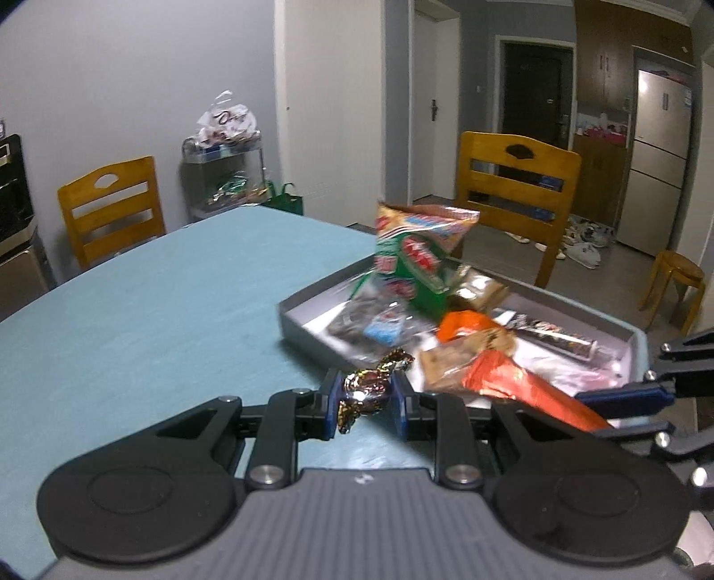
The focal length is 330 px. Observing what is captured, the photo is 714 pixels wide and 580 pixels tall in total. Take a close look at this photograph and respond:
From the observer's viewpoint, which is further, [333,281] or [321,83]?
[321,83]

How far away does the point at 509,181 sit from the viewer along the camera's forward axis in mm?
978

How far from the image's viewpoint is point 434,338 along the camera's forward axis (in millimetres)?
301

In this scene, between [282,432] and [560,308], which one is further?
[560,308]

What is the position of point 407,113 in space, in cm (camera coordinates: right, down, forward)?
(36.1, -145.0, 231.4)

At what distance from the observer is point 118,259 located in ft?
1.606

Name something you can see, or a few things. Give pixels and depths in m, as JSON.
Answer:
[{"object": "foil-wrapped candy", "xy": [366, 389], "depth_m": 0.144}, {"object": "grey tray", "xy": [304, 331], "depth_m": 0.271}, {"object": "teal table", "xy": [156, 312], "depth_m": 0.355}]

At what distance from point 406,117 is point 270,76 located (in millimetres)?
1273

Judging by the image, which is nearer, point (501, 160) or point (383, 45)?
point (501, 160)

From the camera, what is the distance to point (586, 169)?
2.582 metres

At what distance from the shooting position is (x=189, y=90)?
3.693 feet

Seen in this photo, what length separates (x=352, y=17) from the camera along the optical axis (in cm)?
169.3

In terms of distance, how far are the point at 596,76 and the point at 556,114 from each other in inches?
28.13

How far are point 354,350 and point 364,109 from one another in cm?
230.9

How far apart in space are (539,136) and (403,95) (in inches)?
75.29

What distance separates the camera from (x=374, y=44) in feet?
5.932

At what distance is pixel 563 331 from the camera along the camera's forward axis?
27.7 centimetres

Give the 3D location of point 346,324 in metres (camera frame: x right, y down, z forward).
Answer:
(-0.012, 0.021, 0.258)
